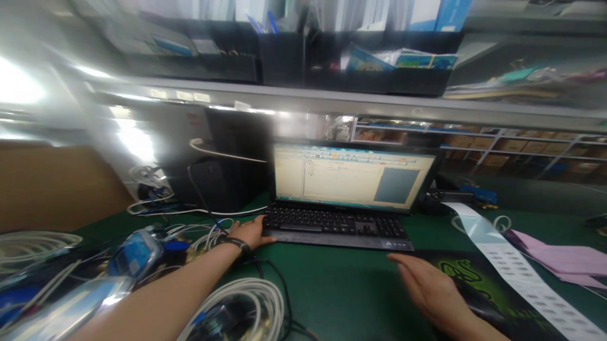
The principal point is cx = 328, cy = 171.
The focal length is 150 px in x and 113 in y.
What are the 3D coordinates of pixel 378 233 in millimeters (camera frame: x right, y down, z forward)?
(140, 232, 420)

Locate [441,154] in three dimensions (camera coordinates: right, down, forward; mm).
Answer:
(288, -60, 384)

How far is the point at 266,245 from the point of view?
38.1 cm

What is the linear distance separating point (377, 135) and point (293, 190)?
4.244 meters

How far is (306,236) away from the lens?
0.408 meters

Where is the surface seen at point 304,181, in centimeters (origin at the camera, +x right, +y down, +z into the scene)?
(-7.1, 3.9, 43.9)

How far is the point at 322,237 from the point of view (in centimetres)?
40.6

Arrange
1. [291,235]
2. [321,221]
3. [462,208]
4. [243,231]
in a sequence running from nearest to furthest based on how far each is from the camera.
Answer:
[243,231] → [291,235] → [321,221] → [462,208]

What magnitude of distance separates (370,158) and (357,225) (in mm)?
267

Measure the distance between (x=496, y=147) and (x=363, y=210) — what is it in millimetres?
6357

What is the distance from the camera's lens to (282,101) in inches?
12.83

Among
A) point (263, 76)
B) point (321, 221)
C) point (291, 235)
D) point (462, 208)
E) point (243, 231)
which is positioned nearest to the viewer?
point (263, 76)

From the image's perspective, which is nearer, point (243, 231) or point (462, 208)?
point (243, 231)

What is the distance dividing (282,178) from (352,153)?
8.71 inches

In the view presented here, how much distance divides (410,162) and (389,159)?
0.052 metres

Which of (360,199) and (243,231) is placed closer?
(243,231)

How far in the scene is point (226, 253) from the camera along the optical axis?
0.259m

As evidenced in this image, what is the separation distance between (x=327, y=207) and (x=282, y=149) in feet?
0.955

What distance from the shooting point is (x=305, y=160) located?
0.404 meters

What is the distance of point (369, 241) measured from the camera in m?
0.401

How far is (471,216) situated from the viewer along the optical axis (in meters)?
0.484

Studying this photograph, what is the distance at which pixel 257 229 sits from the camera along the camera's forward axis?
0.355 meters
